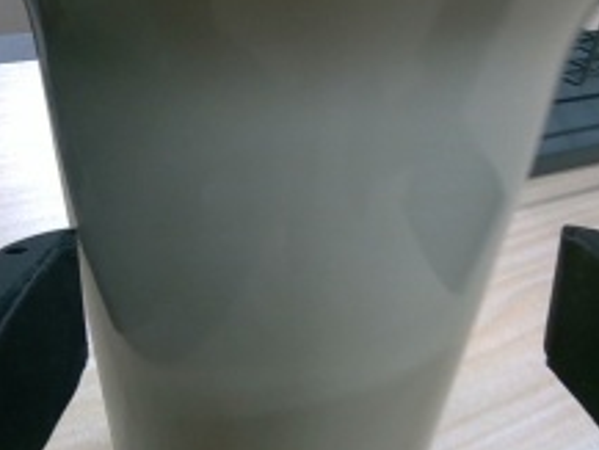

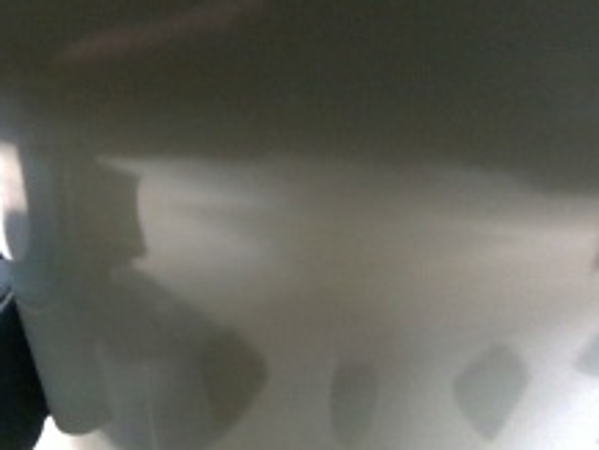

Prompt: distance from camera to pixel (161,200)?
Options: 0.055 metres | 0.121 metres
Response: 0.055 metres

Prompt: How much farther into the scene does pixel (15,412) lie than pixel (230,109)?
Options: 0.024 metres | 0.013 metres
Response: 0.024 metres

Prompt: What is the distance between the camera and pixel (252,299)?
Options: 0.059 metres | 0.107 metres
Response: 0.059 metres

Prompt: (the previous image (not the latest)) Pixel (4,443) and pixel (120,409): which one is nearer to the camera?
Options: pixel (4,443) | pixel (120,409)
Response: pixel (4,443)

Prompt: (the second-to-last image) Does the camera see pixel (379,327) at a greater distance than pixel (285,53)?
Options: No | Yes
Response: Yes

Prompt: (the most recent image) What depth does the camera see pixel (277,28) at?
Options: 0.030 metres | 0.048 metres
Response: 0.048 metres

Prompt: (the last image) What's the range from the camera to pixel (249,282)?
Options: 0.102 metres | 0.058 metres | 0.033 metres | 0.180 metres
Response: 0.058 metres

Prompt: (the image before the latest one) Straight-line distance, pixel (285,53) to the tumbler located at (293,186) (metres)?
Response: 0.017 metres.

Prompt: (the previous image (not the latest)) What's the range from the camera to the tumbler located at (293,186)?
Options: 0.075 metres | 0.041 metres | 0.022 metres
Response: 0.075 metres

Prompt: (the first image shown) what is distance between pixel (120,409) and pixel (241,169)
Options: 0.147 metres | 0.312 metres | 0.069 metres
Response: 0.069 metres

